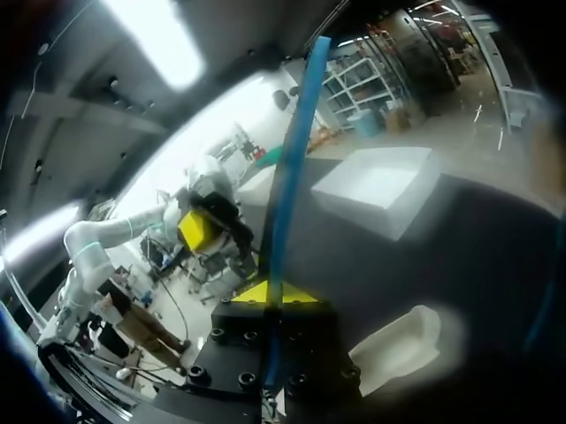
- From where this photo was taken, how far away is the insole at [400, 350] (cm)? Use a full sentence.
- The insole at [400, 350] sits 16.4 cm from the camera.
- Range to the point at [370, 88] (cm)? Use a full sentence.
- From the lens, the point at [370, 88] is about 273.8 cm away.
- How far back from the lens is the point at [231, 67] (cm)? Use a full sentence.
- Measured from the camera, the point at [231, 67] is 354.6 cm away.
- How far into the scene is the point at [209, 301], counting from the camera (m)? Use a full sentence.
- From where the picture was taken, the point at [209, 301] is about 2.167 m away.
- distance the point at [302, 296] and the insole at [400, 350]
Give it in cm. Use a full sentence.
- The straight-line distance between the point at [302, 296] and the insole at [400, 350] is 22.6 cm.
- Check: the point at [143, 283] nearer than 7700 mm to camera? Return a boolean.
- true
